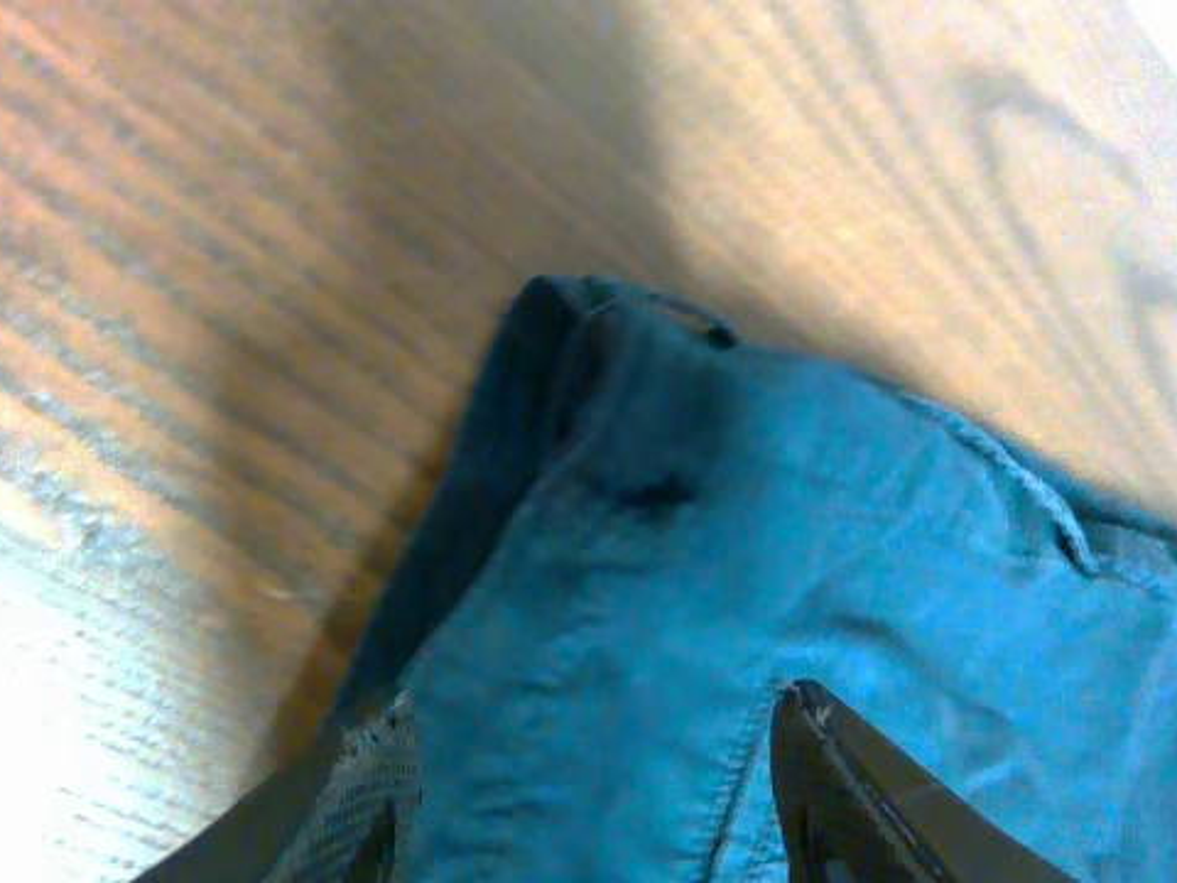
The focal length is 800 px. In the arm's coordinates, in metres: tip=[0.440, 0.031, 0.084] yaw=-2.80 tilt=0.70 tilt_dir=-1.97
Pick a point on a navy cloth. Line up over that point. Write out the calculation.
Navy cloth: pixel (724, 526)
Where the gripper would land: (389, 610)
Gap right in the image: about 0.082 m
Gap up in the image: about 0.018 m
Image right, in the arm's axes = (cos(yaw), sin(yaw)) = (cos(-2.80), sin(-2.80)) = (-0.942, -0.335)
Image up, in the arm's axes = (-sin(yaw), cos(yaw)) = (0.335, -0.942)
Move = gap right * image right + gap up * image up = 0.082 * (-0.942, -0.335) + 0.018 * (0.335, -0.942) = (-0.071, -0.044) m
Target = tip + move = (0.440, 0.031) + (-0.071, -0.044) = (0.369, -0.013) m
Distance to move = sqrt((-0.071)^2 + (-0.044)^2) = 0.084 m
Lined up to begin with (within 0.02 m)? 0.084 >= 0.02, so no
